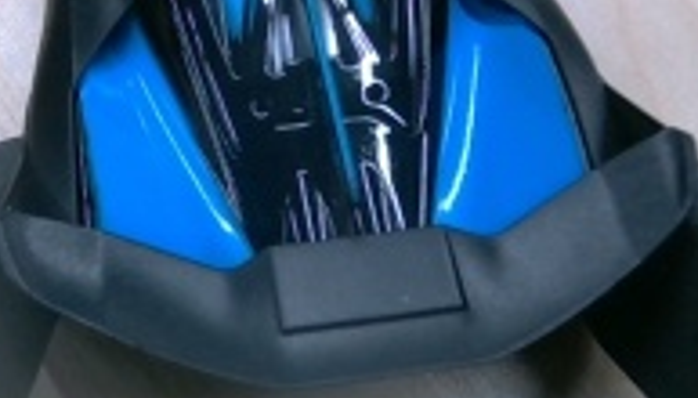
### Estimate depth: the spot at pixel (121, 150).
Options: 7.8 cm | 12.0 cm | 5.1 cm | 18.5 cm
7.8 cm

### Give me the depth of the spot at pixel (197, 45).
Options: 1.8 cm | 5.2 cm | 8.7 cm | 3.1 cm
8.7 cm

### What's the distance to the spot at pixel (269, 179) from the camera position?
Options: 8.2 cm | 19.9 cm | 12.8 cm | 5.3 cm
8.2 cm

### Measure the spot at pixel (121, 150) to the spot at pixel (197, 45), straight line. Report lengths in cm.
1.7 cm

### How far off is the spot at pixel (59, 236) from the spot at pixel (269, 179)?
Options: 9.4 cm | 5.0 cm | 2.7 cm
2.7 cm

